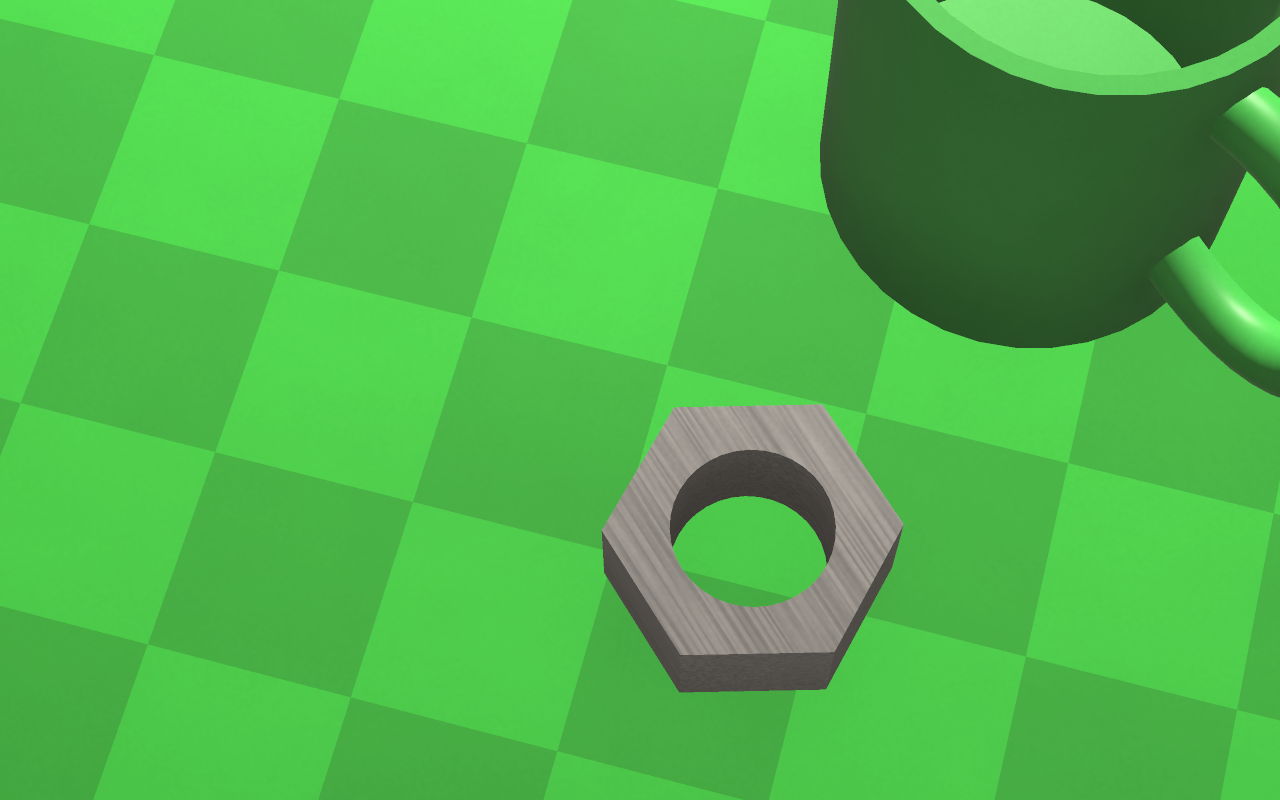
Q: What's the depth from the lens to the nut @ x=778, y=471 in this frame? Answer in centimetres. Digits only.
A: 39.0
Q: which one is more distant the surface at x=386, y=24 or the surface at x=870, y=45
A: surface at x=386, y=24
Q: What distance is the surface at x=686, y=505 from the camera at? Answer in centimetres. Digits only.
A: 39.2
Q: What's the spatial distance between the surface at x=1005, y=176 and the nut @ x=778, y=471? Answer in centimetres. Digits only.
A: 6.0
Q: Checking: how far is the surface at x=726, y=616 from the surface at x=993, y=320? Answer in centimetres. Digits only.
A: 6.8
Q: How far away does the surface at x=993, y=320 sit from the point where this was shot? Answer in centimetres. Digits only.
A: 40.3
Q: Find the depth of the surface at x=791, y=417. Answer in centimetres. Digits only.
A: 38.5
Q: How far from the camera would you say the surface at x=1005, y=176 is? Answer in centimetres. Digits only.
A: 36.0
